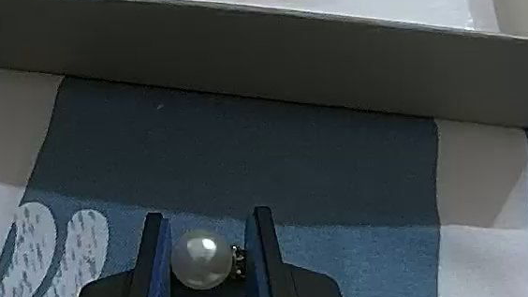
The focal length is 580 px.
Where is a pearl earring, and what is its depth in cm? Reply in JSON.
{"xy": [199, 260], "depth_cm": 11.7}
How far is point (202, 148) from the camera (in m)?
0.146
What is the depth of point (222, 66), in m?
0.144
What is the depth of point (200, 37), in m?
0.137
